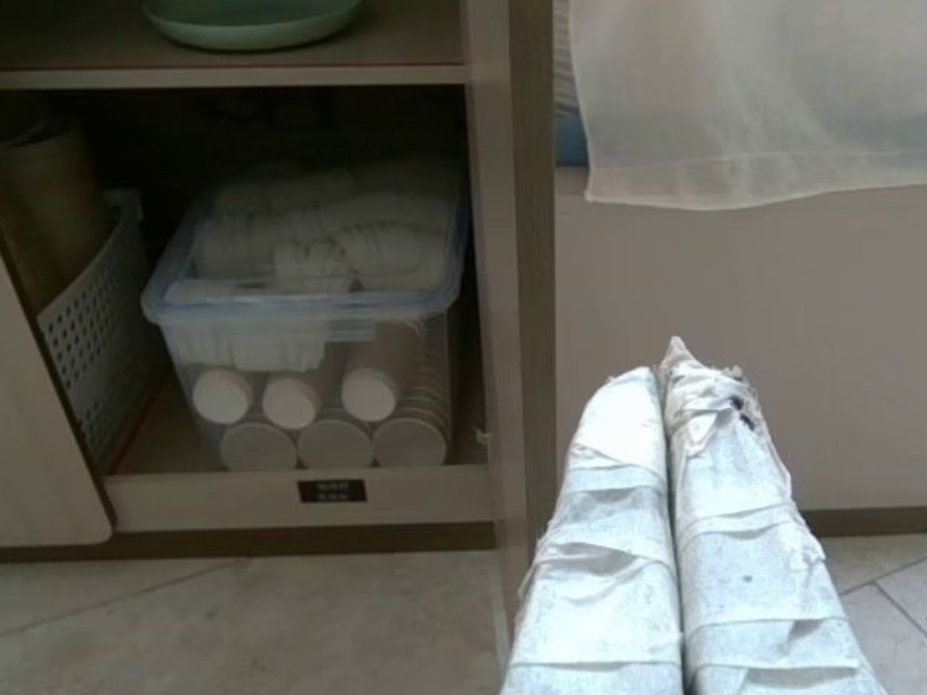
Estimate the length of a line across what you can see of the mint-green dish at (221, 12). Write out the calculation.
True span: about 20.7 cm
Endpoints: (145, 12), (359, 12)
Span in the image = 359 - 145 = 214 px
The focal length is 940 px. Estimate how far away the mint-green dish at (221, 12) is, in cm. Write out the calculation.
Distance from the camera = focal length * true span / span in the image = 940 * 20.7 / 214 = 90.9 cm
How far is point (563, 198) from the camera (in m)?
0.82
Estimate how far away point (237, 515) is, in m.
0.99
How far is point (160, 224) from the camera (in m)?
1.17
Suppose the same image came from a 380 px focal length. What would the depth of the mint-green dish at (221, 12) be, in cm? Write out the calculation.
Distance from the camera = focal length * true span / span in the image = 380 * 20.7 / 214 = 36.8 cm
